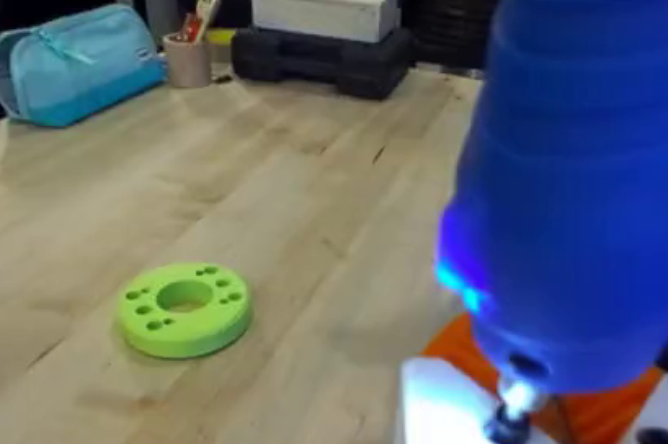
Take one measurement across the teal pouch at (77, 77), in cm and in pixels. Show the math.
Real size ≈ 11.1 cm
Endpoints: (62, 19), (87, 115)
Apparent size = √((87 - 62)² + (115 - 19)²) = 99 px
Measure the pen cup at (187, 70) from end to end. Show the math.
Real size ≈ 5.6 cm
Endpoints: (186, 43), (189, 87)
Apparent size = √((189 - 186)² + (87 - 43)²) = 44 px
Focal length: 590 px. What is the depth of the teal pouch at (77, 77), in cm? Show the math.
Depth = focal length × real size / apparent size = 590 × 11.1 / 99 = 66.2 cm
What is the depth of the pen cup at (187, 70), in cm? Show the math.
Depth = focal length × real size / apparent size = 590 × 5.6 / 44 = 75.1 cm
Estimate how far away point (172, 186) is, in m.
0.58
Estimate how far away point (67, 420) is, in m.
0.35
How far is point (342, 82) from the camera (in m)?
0.82
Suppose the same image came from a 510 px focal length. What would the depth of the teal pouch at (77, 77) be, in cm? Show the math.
Depth = focal length × real size / apparent size = 510 × 11.1 / 99 = 57.2 cm
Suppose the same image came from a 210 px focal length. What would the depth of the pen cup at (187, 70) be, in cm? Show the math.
Depth = focal length × real size / apparent size = 210 × 5.6 / 44 = 26.7 cm
